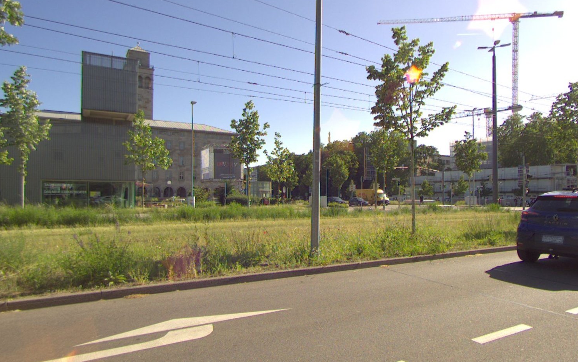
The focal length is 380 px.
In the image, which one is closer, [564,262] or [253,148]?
[564,262]

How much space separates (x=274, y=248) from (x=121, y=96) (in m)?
31.5

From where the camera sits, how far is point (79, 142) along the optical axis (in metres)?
32.9

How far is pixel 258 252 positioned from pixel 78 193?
3044 cm

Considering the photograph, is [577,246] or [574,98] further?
[574,98]

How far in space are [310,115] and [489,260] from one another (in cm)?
481

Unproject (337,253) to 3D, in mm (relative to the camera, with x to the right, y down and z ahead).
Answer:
(981, 1423, 7849)

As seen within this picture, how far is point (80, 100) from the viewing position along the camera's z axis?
33.0m

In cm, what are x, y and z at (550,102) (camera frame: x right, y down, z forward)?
(1121, -321, 1684)

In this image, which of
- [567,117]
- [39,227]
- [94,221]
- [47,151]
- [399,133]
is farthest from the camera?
[47,151]

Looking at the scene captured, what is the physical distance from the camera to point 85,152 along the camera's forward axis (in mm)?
33054

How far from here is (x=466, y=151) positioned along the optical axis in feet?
103

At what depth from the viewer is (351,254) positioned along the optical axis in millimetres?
7850

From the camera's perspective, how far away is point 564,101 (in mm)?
16533

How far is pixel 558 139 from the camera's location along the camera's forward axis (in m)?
17.2

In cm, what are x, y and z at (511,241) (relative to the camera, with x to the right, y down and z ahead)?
(458, 120, 799)

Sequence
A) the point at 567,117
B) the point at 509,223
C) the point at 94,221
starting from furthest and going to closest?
the point at 567,117 > the point at 94,221 > the point at 509,223

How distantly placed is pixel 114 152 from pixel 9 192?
27.9 ft

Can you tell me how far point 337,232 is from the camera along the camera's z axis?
1092 centimetres

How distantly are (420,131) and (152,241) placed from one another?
25.3 ft

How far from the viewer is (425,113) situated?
37.0ft

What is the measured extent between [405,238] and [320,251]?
2656mm

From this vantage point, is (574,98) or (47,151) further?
(47,151)
